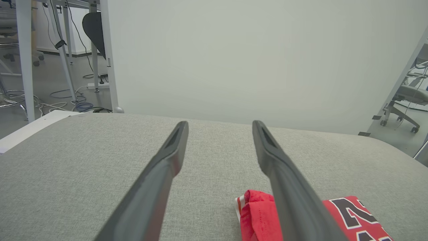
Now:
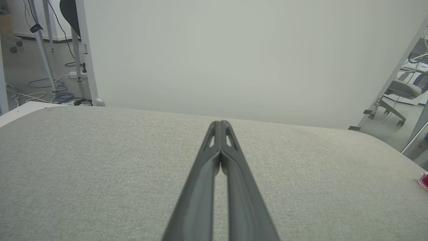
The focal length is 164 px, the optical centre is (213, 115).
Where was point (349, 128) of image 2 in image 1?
[358, 133]
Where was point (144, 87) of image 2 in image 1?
[161, 96]
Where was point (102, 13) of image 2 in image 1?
[125, 30]
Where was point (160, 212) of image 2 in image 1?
[185, 201]
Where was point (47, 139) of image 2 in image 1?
[83, 140]
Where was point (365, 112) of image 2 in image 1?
[374, 118]
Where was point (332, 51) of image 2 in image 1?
[337, 59]
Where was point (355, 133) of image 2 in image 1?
[364, 138]
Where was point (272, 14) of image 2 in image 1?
[278, 27]
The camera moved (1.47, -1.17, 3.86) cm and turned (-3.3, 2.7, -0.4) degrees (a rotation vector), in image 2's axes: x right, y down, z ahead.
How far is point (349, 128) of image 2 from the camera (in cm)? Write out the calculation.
Same point in image 1: (358, 133)
Lens distortion: too large to triangulate
Depth ≈ 77.1 cm
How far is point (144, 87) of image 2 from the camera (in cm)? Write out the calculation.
Same point in image 1: (161, 96)
Lens distortion: small
Without the rotation = (161, 96) rotated by (3.3, -2.7, 0.4) degrees = (152, 86)
Disparity in x = 152 - 144 = 8 px, too small to triangulate
Depth ≈ 65.3 cm
